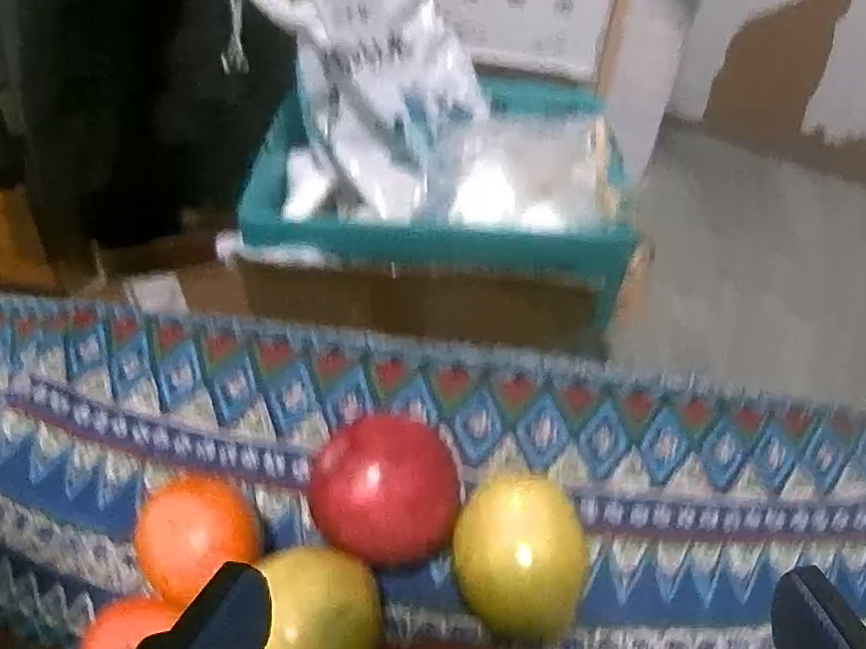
(1) Which half of the photo would a careless crop have to discard to lose the part of the teal bin @ (590, 258), left or right?
Solution: right
(2) Which side of the teal bin @ (590, 258) would you tap to send it away from the middle of the picture, left or right?
Solution: left
